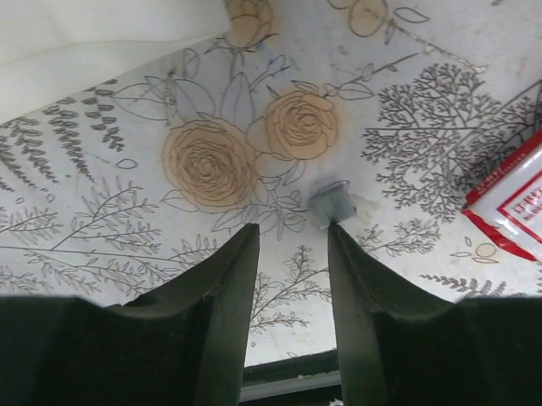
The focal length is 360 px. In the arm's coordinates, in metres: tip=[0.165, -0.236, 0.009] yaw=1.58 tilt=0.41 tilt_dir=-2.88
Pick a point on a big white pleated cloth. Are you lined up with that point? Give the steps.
Big white pleated cloth: at (84, 21)
Spot straight below the gripper: (292, 227)
Error right in the image: about -0.059 m
Error up in the image: about 0.080 m
Image right, in the arm's axes = (cos(yaw), sin(yaw)) = (cos(1.58), sin(1.58)) = (-0.009, 1.000)
Image up, in the arm's axes = (-sin(yaw), cos(yaw)) = (-1.000, -0.009)
Move = error right * image right + error up * image up = -0.059 * (-0.009, 1.000) + 0.080 * (-1.000, -0.009) = (-0.079, -0.060) m
Goal = tip + move = (0.165, -0.236) + (-0.079, -0.060) = (0.086, -0.296) m
Distance to move = sqrt((-0.079)^2 + (-0.060)^2) = 0.099 m
Lined up (within 0.02 m)? 0.099 >= 0.02, so no
